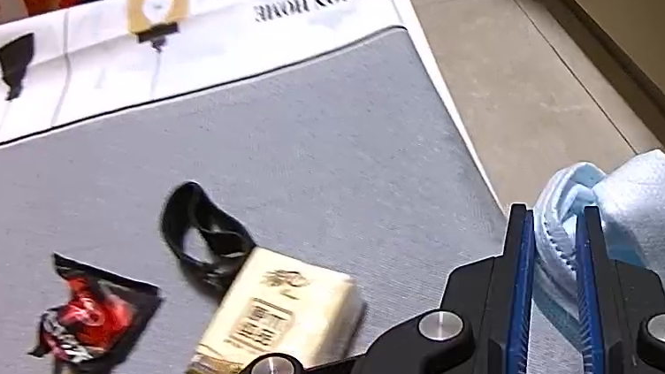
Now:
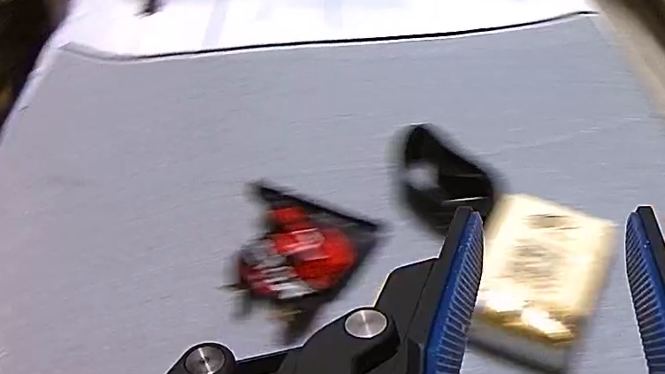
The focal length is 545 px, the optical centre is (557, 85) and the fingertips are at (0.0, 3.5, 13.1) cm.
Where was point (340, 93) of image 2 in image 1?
[151, 154]
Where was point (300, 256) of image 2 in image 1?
[81, 323]
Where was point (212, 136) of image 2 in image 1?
[47, 212]
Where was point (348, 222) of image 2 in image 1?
[128, 287]
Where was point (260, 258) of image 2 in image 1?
[54, 327]
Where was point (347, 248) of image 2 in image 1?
[122, 312]
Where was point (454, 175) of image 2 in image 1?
[215, 232]
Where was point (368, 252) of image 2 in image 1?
[152, 314]
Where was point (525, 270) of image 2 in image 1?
[251, 331]
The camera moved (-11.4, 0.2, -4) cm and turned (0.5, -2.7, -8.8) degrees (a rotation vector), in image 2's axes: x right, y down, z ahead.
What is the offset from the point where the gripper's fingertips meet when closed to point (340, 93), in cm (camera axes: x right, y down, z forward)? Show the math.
Match in image 1: (151, 154)
Lens distortion: too large to triangulate
Depth by eye ≈ 32.8 cm
Right of the camera ≈ -13.8 cm
Down from the camera ≈ 0.5 cm
From the fingertips = (right, down, depth) - fingertips = (-13.8, 0.5, 32.8) - (0.0, 3.5, 13.1) = (-13.8, -3.0, 19.7) cm
Between the fingers? no
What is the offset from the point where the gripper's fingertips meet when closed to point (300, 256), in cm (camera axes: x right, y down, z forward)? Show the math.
Match in image 1: (81, 323)
Lens distortion: too large to triangulate
Depth by eye ≈ 21.3 cm
Right of the camera ≈ -11.3 cm
Down from the camera ≈ 7.6 cm
From the fingertips = (right, down, depth) - fingertips = (-11.3, 7.6, 21.3) - (0.0, 3.5, 13.1) = (-11.3, 4.1, 8.2) cm
Between the fingers? no
